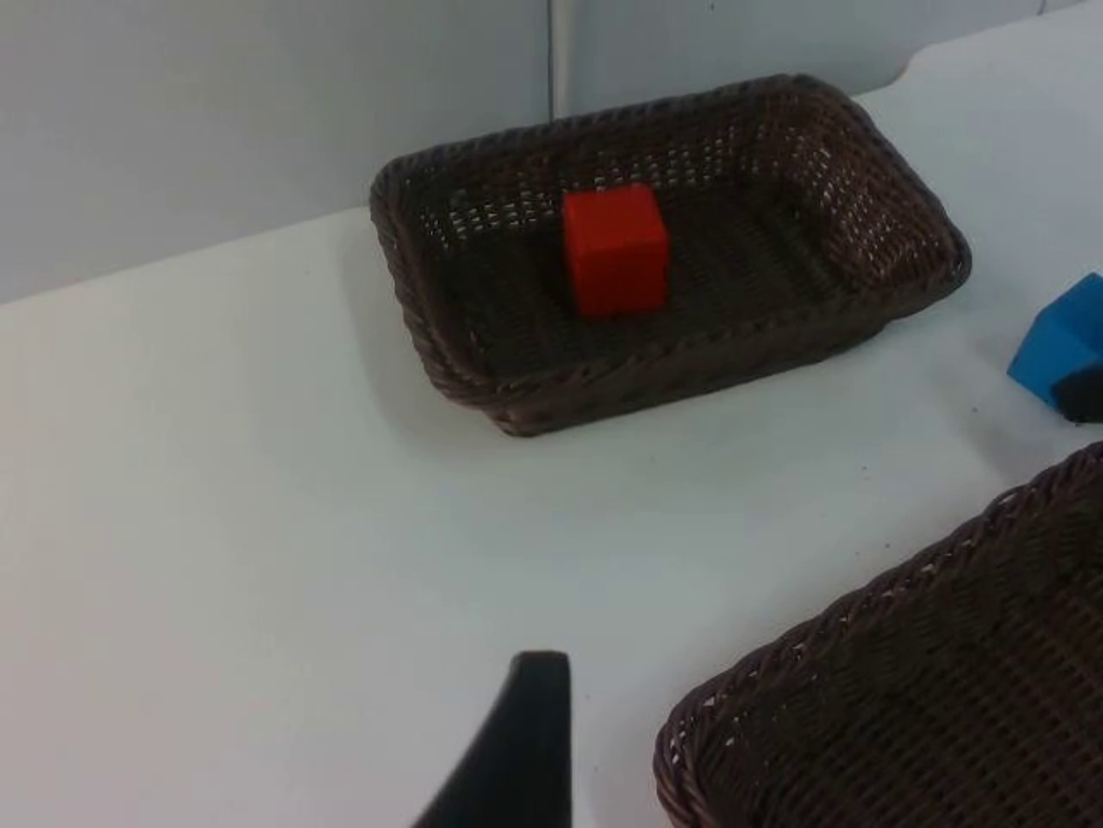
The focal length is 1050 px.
range to the red cube at x=616, y=249 = 561 millimetres.
the red cube at x=616, y=249 grasp width = 56 millimetres.
3D dist the red cube at x=616, y=249 to the blue cube at x=1053, y=338 = 233 millimetres.
